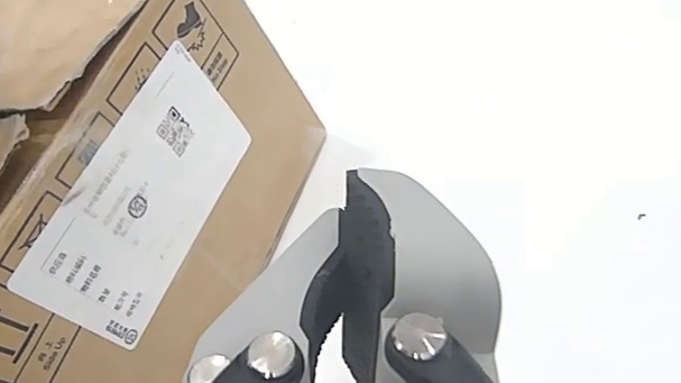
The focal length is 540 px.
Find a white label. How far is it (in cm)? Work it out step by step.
Pixel: (106, 260)
Opposite edges: (67, 318), (220, 96)
Apparent span = √((220 - 67)² + (318 - 96)²) = 270 px
Actual span ≈ 12.2 cm
Depth = focal length · actual span / apparent span = 540 · 12.2 / 270 = 24.4 cm
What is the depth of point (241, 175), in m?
0.29
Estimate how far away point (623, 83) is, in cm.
31.1
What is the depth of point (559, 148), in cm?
30.7
